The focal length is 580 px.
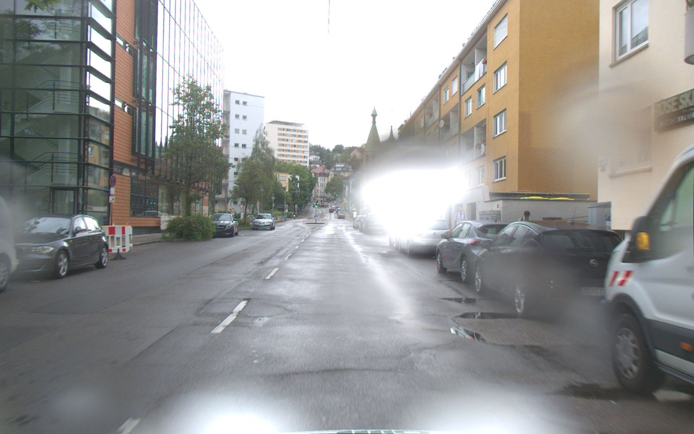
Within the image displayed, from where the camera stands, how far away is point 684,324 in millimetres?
4557

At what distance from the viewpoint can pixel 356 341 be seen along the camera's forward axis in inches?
270

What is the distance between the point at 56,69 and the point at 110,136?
389cm

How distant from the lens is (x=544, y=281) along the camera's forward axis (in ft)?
28.2

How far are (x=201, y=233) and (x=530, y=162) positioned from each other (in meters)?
18.9

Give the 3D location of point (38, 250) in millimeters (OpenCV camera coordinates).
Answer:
(-6647, 750, 12348)

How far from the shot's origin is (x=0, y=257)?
10405 mm

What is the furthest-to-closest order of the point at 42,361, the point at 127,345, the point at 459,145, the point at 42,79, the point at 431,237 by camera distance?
the point at 459,145, the point at 42,79, the point at 431,237, the point at 127,345, the point at 42,361

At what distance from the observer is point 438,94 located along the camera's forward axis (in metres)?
62.5

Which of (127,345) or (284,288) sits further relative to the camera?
(284,288)

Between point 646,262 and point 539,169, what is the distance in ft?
97.2

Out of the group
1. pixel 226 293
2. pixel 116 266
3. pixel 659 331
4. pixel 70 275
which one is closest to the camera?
pixel 659 331

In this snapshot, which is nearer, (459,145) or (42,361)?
(42,361)

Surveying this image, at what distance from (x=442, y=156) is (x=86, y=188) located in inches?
1459

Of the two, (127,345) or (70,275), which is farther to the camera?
(70,275)

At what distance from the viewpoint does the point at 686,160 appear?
4689mm

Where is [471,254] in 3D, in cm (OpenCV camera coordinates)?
(274, 89, 1346)

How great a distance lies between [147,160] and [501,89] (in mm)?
22194

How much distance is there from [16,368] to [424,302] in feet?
21.1

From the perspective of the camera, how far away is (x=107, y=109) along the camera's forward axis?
2963 centimetres

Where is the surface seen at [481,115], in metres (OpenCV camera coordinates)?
(9.41, -6.82, 42.63)

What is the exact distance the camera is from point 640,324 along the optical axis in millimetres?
5272

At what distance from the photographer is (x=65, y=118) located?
2804 cm
